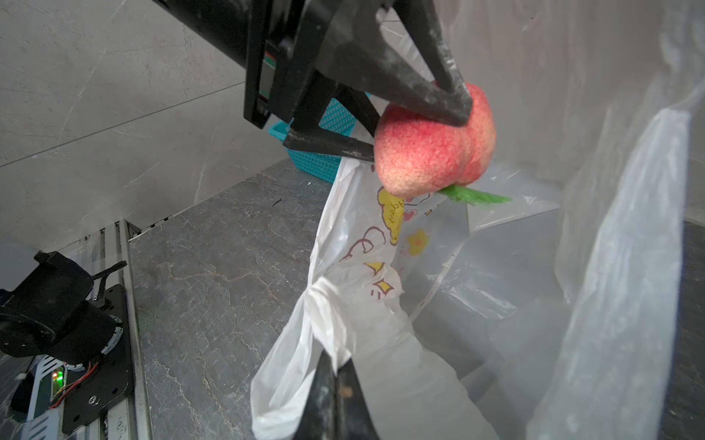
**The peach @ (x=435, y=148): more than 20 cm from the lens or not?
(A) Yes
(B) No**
B

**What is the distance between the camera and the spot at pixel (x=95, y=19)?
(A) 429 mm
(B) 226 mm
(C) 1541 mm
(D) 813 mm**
A

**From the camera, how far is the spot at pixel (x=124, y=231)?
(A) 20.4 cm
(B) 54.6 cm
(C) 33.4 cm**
B

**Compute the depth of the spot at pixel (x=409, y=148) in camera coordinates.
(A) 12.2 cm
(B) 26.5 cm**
A

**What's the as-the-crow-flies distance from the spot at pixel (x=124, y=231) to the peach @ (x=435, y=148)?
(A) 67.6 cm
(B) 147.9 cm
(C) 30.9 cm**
A

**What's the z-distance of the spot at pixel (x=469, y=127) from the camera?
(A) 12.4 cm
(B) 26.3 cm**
A

